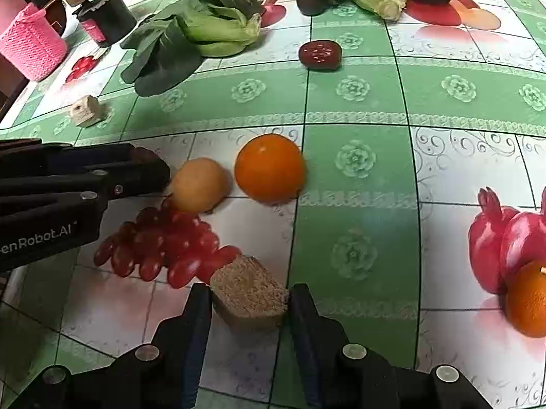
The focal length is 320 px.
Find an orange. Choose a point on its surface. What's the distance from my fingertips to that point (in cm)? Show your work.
Where the fingertips would meet: pixel (250, 298), depth ≈ 12.9 cm
Orange: pixel (269, 169), depth ≈ 13.5 cm
Forward = object depth - fingertip depth = 13.5 - 12.9 = 0.6 cm
Right of the fingertips ≈ 0.8 cm
Down from the fingertips ≈ -5.4 cm
Distance = √(forward² + right² + down²) = √(0.6² + 0.8² + (-5.4)²) = 5.5 cm
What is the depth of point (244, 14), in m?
0.210
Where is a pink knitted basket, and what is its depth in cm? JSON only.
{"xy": [29, 43], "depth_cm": 30.4}
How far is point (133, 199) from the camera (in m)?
0.187
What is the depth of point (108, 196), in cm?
13.7
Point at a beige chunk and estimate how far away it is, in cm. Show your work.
Location: (252, 299)
Edges: (219, 268), (275, 325)
Size in pixels = √((275 - 219)² + (325 - 268)²) = 80 px
True size ≈ 3.1 cm
Distance from the camera = focal length × true size / size in pixels = 320 × 3.1 / 80 = 12.4 cm
